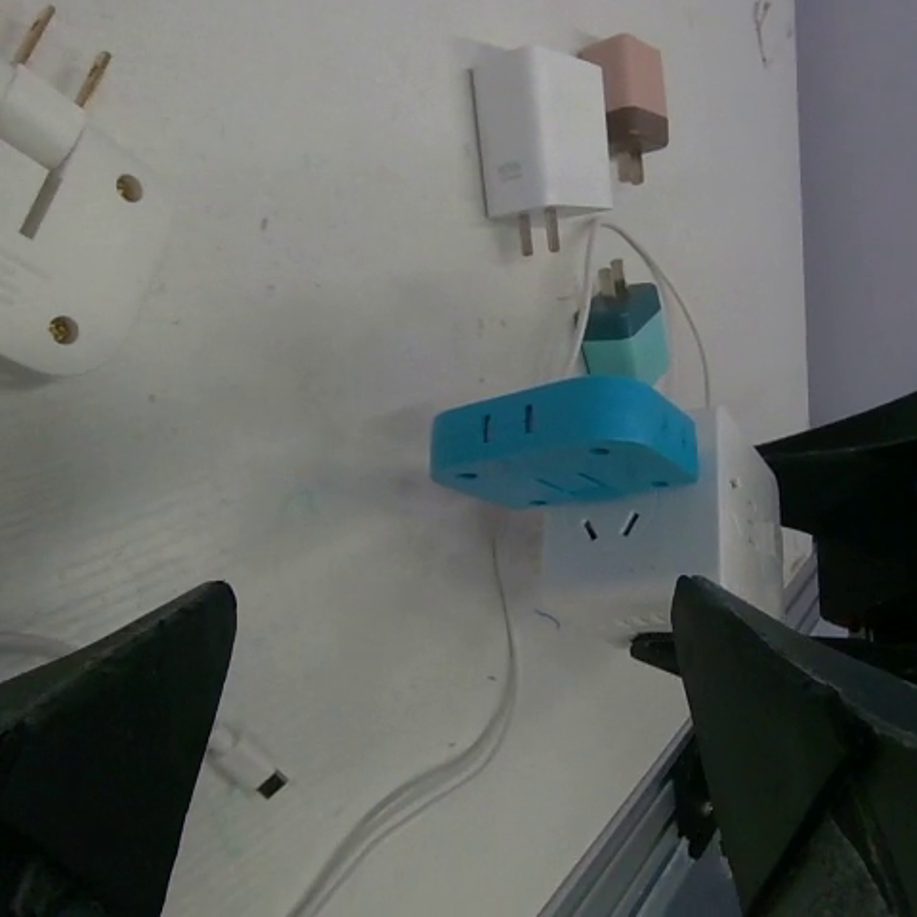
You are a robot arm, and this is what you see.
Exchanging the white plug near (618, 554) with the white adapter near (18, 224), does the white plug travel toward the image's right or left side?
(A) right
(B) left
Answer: (B)
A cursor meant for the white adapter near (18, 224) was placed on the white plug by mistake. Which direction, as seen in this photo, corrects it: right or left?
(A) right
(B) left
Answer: (B)
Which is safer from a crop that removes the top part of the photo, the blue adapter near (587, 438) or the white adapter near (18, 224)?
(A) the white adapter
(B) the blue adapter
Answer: (B)
